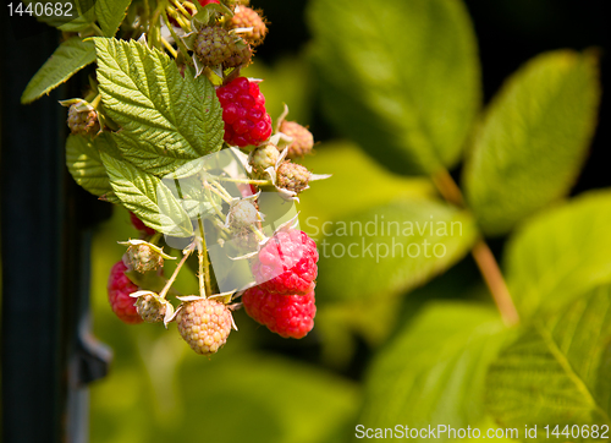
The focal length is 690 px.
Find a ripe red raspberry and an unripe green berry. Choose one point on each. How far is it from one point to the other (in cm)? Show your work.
Ripe red raspberry: at (281, 311), depth ≈ 17.5 cm
Unripe green berry: at (298, 138), depth ≈ 18.3 cm
Difference across the image ≈ 4.5 cm
Depth difference = 18.3 - 17.5 = 0.8 cm
Total distance = √(difference across the image² + depth difference²) = √(4.5² + 0.8²) = 4.6 cm
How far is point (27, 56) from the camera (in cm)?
18.7
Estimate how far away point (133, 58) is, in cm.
16.1
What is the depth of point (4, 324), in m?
0.215
